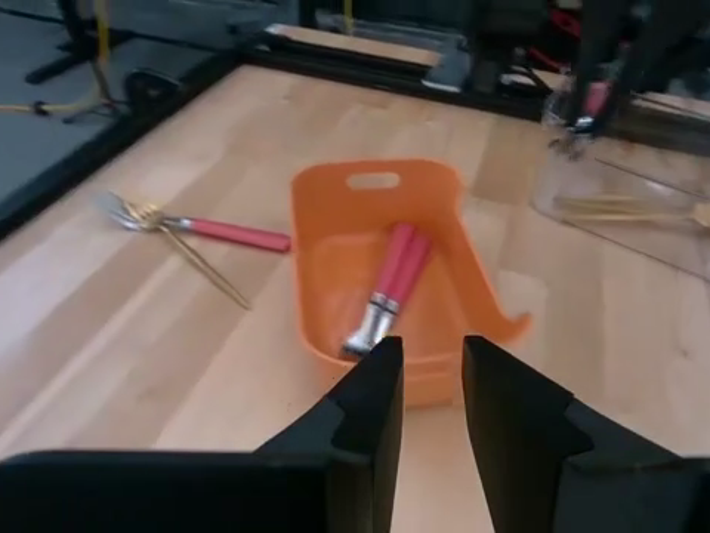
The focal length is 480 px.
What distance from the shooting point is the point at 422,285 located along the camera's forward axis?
1.356 ft

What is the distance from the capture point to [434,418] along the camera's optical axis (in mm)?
328

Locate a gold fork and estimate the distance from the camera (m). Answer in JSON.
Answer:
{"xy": [212, 267], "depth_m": 0.429}

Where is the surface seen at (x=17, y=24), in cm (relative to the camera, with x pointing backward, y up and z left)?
(-329.0, 159.2, 222.0)

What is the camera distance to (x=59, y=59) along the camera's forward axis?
9.489ft

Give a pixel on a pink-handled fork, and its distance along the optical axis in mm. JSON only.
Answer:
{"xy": [228, 234], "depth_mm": 450}

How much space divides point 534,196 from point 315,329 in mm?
288

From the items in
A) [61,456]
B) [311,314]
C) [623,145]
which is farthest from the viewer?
[623,145]

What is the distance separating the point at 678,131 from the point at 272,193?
0.531 m

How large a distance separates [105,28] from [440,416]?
309.6cm

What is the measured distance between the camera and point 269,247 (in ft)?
1.455

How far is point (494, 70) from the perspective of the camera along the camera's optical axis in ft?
2.065

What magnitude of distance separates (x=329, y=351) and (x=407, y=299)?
0.081 metres

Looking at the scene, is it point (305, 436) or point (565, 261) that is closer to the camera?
point (305, 436)

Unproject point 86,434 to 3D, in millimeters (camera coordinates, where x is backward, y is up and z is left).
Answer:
(-318, -109, 173)

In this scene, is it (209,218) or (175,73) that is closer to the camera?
(209,218)

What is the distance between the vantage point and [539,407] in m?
0.069

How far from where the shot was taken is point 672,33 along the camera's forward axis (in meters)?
0.220

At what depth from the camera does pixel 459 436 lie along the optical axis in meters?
0.319
